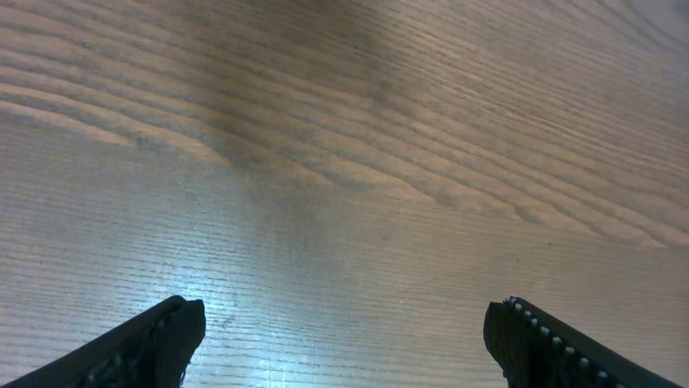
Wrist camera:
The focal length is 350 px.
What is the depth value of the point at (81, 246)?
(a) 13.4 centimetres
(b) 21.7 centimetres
b
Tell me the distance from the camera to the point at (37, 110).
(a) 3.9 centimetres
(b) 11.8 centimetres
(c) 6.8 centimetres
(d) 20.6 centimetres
d
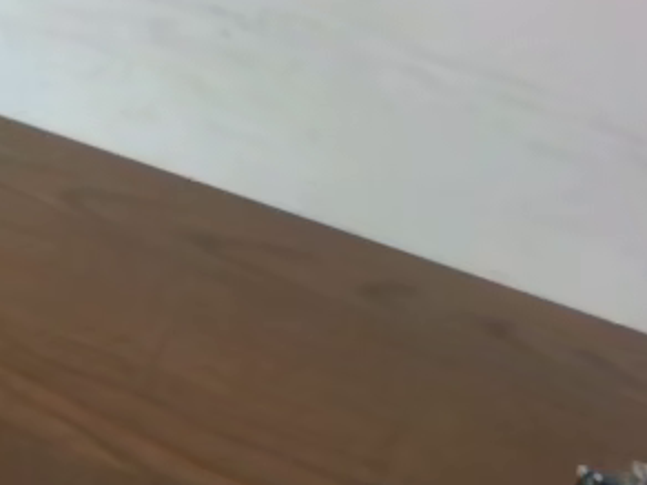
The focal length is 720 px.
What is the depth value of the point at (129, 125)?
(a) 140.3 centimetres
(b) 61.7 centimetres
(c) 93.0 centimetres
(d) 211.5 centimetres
b
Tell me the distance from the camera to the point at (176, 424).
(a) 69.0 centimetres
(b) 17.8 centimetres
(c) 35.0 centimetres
c
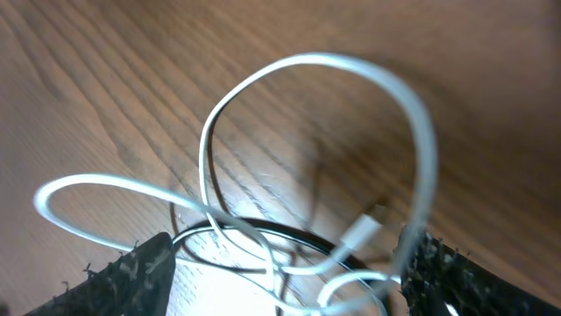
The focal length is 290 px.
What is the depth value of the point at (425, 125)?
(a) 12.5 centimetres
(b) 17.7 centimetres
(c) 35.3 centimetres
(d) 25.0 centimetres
a
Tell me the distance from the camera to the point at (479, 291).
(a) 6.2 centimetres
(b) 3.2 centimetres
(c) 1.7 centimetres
a
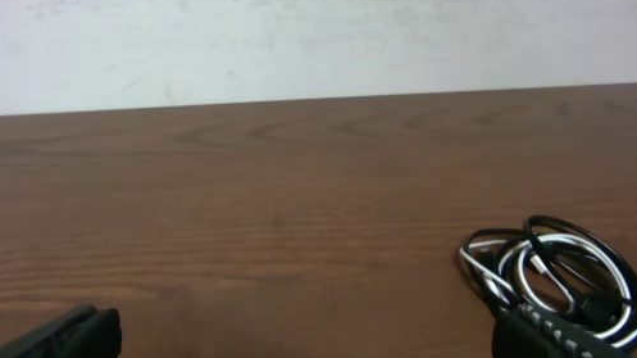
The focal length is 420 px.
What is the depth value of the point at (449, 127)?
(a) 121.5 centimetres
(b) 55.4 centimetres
b
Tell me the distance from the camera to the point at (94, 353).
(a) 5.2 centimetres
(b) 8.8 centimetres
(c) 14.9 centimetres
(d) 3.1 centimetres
b
